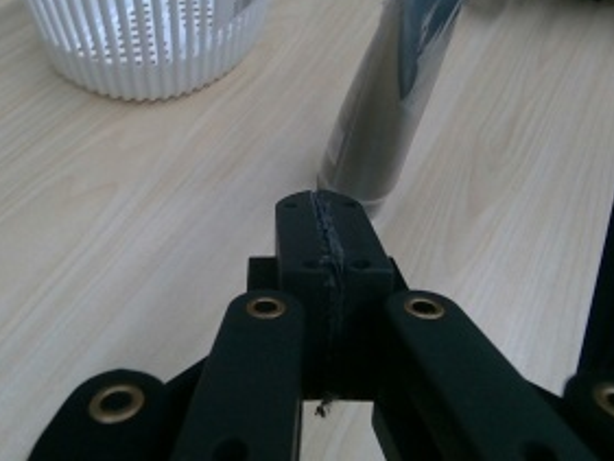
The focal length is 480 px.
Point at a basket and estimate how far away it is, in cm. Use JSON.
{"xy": [145, 5], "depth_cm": 22.1}
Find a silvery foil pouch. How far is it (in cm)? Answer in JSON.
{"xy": [396, 73], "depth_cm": 17.2}
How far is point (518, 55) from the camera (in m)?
0.343
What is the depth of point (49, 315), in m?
0.205
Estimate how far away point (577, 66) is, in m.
0.343
